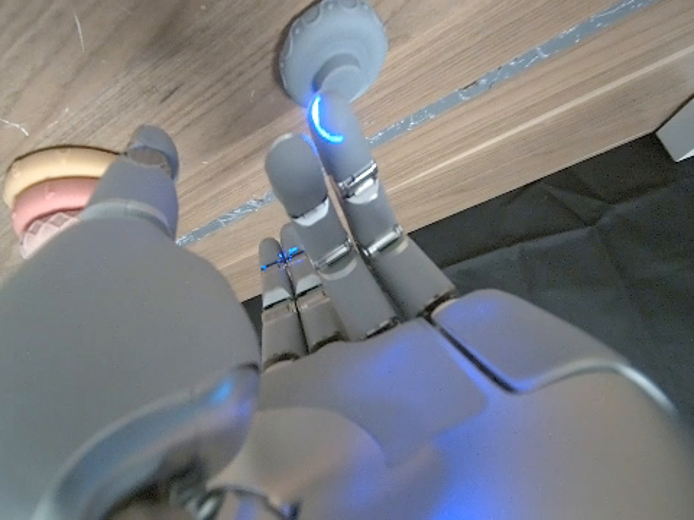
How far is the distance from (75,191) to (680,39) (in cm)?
45.5

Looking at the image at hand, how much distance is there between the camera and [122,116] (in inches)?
6.85

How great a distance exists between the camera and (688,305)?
16.35 inches

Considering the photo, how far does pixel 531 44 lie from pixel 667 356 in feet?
1.236

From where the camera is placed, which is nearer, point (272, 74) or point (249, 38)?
point (249, 38)

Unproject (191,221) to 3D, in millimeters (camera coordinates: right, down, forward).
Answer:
(-150, -34, 293)

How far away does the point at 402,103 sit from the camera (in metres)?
0.246

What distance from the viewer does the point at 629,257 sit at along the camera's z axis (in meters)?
0.439

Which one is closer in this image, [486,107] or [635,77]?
[486,107]

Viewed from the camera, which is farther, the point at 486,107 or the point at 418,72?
the point at 486,107

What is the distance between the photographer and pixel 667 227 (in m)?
0.436

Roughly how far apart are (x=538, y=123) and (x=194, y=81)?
0.317 metres

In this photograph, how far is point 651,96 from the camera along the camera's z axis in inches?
14.32

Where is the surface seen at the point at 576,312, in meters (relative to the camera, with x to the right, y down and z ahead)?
(0.284, 0.062, 0.442)

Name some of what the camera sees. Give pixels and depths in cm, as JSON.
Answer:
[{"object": "grey-blue disc", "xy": [330, 45], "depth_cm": 16.5}]

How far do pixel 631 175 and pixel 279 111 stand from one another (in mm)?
466

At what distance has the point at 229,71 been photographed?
17.5cm

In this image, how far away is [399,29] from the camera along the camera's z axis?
191 mm
